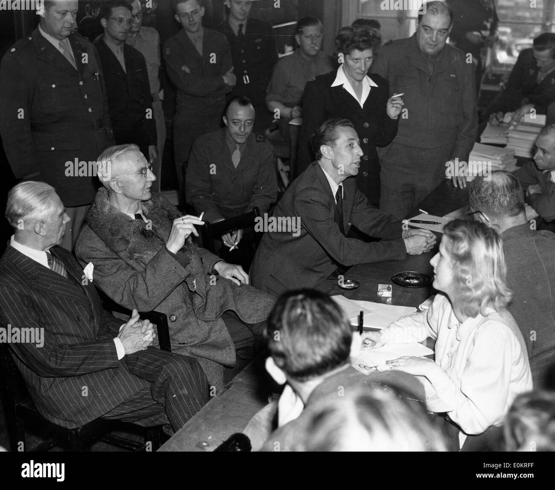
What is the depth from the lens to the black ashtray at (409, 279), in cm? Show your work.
Edges: (390, 278), (432, 280)
True span across the view ≈ 20.5 cm
Span in the image = √((432 - 390)² + (280 - 278)²) = 42 px
Focal length ≈ 610 px
Depth = focal length · true span / span in the image = 610 · 20.5 / 42 = 297.7 cm
